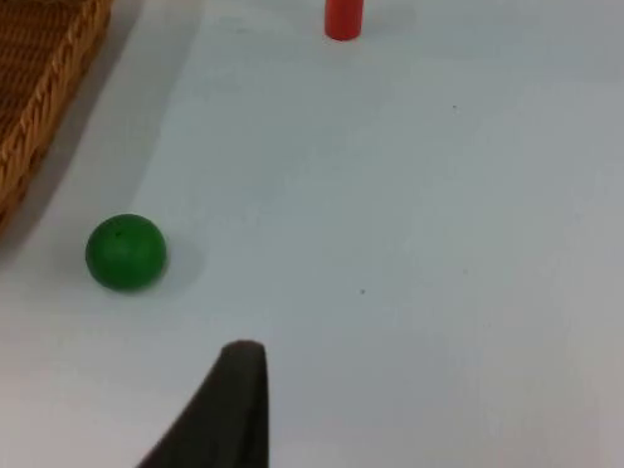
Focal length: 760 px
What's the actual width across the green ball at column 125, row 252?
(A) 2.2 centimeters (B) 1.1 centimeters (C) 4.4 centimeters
C
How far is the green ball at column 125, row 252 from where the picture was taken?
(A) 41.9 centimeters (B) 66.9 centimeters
A
